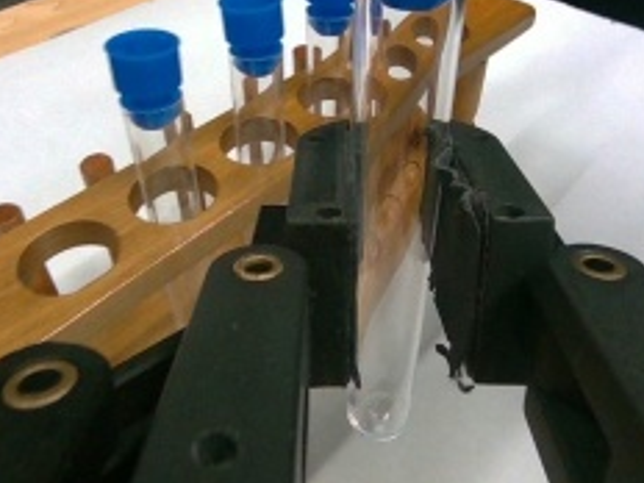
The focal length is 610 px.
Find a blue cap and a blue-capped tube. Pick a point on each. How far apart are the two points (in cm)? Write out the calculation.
Blue cap: pixel (142, 48), depth ~ 13.4 cm
Blue-capped tube: pixel (251, 6), depth ~ 15.1 cm
Difference across the image ~ 2.6 cm
Depth difference = 15.1 - 13.4 = 1.7 cm
Total distance = sqrt(difference across the image**2 + depth difference**2) = sqrt(2.6**2 + 1.7**2) = 3.1 cm
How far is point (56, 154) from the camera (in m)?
0.293
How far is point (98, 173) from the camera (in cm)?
18.2
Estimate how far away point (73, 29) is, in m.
0.425
